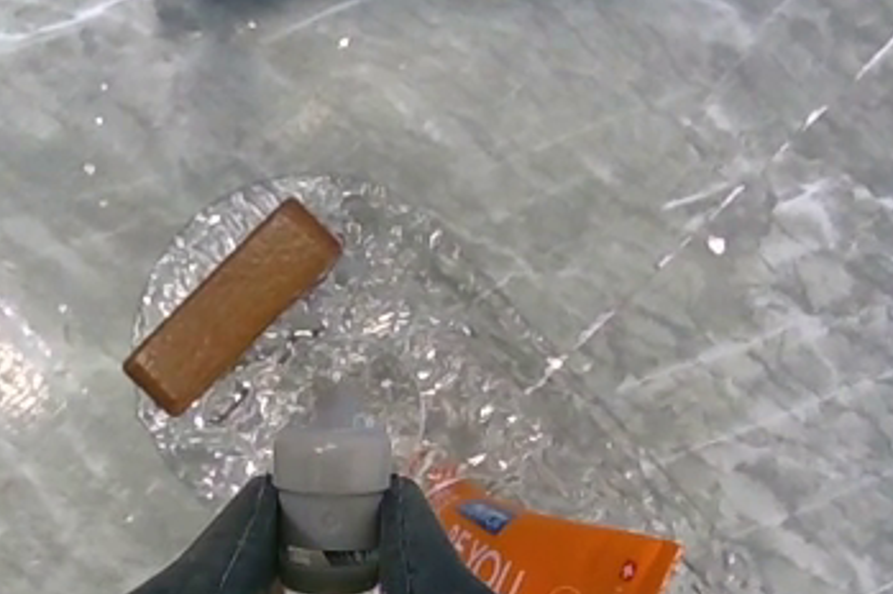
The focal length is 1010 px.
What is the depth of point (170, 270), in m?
0.32
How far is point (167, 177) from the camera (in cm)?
31.9
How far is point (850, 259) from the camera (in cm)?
35.0
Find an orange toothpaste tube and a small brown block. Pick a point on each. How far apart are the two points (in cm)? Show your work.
Orange toothpaste tube: pixel (584, 582), depth ≈ 19.2 cm
Small brown block: pixel (287, 249), depth ≈ 24.4 cm
Offset in the image plane ≈ 9.2 cm
Depth offset = 24.4 - 19.2 = 5.2 cm
Total distance = sqrt(offset in the image plane^2 + depth offset^2) = sqrt(9.2^2 + 5.2^2) = 10.6 cm
